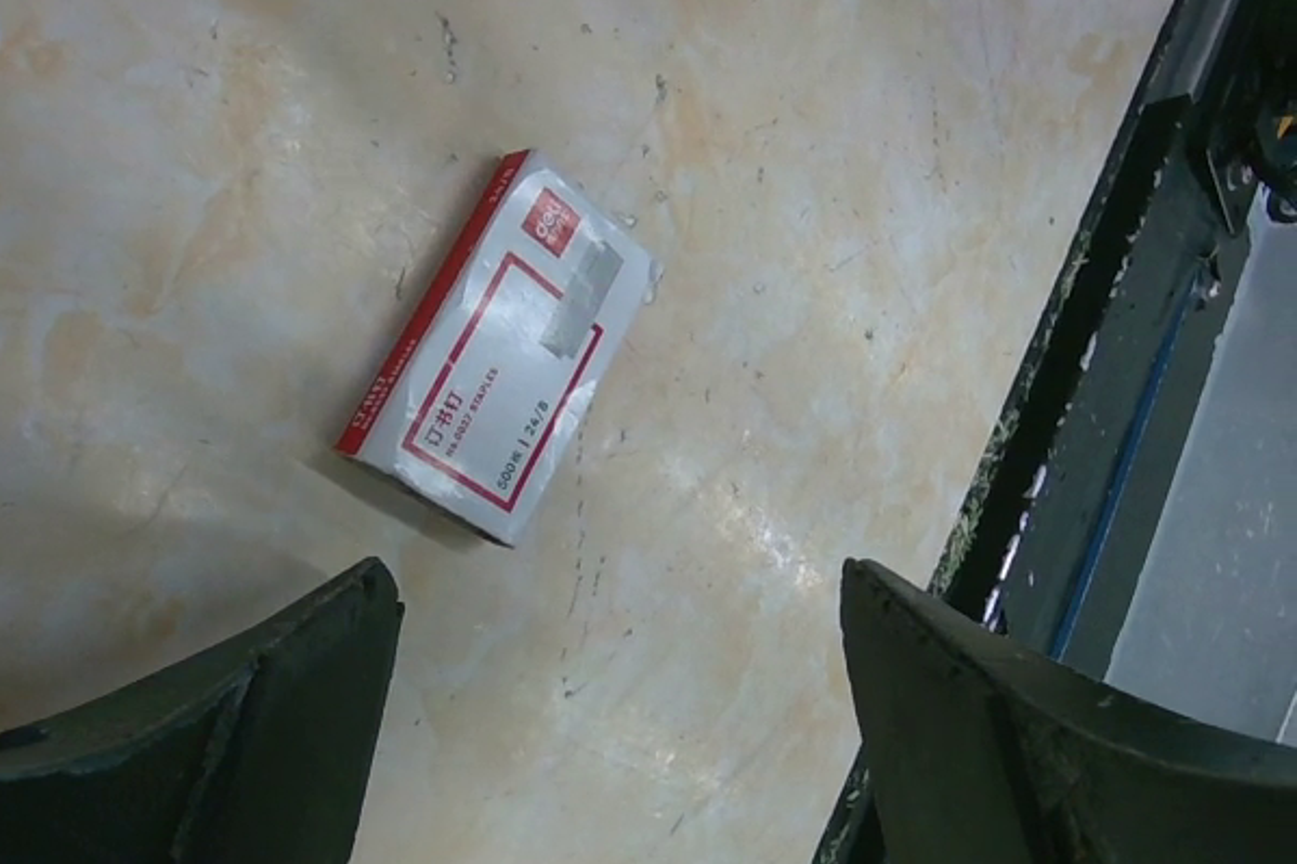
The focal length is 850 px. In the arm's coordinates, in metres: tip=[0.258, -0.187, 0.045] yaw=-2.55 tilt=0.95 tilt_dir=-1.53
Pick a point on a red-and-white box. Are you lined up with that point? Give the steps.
Red-and-white box: at (470, 410)
Going straight down, the gripper lands at: (511, 548)
Offset right in the image ≈ -0.016 m
Offset up in the image ≈ 0.030 m
Image right, in the arm's axes = (cos(yaw), sin(yaw)) = (cos(-2.55), sin(-2.55)) = (-0.830, -0.558)
Image up, in the arm's axes = (-sin(yaw), cos(yaw)) = (0.558, -0.830)
Move = offset right × image right + offset up × image up = -0.016 × (-0.830, -0.558) + 0.030 × (0.558, -0.830) = (0.030, -0.016) m
Goal = tip + move = (0.258, -0.187) + (0.030, -0.016) = (0.288, -0.203) m
Distance to move = √(0.030² + (-0.016)²) = 0.034 m
Lined up (within 0.02 m)? 0.034 ≥ 0.02, so no
